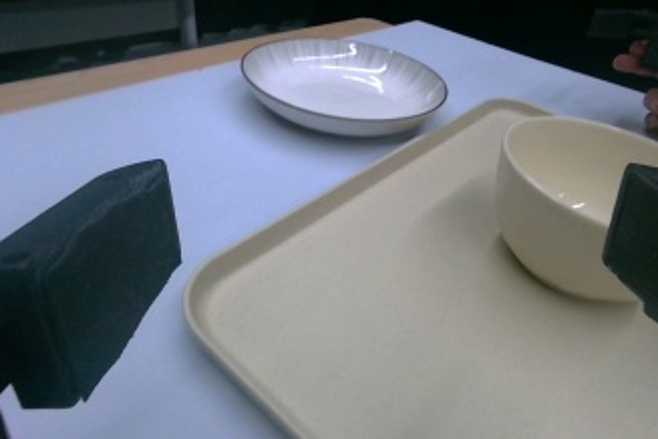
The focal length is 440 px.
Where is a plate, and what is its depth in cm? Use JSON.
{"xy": [343, 87], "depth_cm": 42.5}
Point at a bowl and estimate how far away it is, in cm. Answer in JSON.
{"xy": [566, 156], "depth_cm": 28.5}
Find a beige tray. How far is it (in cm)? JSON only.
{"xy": [373, 315], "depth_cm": 21.3}
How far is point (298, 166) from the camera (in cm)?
31.4
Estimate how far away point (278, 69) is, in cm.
41.4
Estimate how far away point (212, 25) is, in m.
2.414
